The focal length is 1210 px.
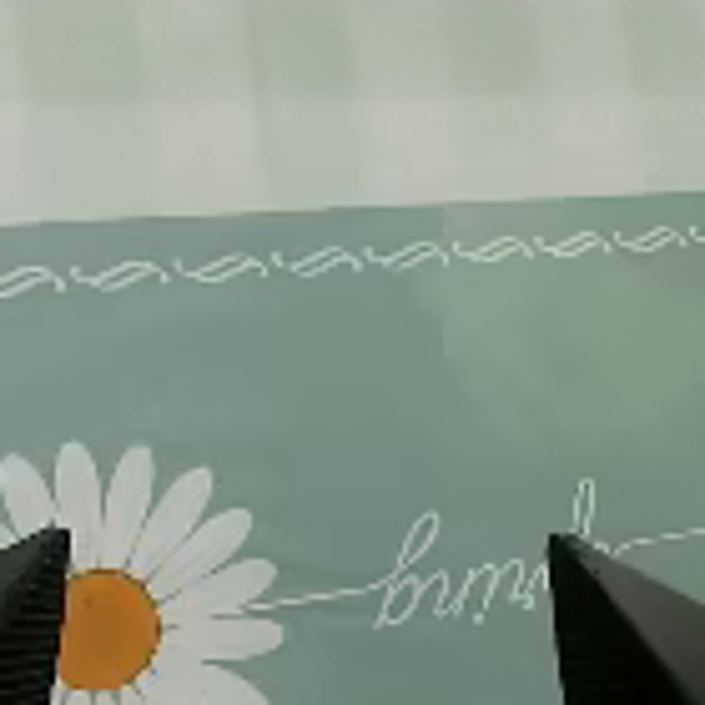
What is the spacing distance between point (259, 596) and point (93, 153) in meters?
0.155

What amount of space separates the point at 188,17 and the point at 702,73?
21.0 cm

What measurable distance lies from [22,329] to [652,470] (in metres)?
0.234

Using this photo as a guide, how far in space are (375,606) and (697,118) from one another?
0.236m

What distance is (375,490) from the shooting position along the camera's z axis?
0.411 metres

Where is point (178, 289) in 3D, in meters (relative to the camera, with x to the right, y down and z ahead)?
(-0.057, -0.021, 0.399)

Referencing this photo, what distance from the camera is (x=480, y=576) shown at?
0.420 m

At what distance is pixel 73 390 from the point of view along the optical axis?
38.0cm

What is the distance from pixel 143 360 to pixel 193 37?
4.47 inches

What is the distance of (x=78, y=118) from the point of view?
0.397 m

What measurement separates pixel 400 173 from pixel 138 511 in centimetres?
15.3

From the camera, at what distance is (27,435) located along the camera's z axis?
14.68 inches

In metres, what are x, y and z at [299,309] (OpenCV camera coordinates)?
(-0.018, -0.015, 0.414)

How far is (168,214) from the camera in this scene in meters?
0.403

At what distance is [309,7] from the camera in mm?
433

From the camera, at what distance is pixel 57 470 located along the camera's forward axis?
0.374m

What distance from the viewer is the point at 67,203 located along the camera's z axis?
0.391 meters

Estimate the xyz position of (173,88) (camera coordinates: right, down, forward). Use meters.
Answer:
(-0.060, -0.089, 0.410)
